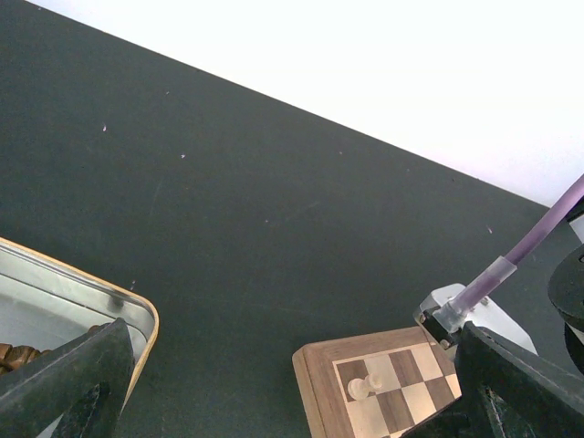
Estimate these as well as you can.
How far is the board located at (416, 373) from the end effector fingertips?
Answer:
Distance is 287 millimeters.
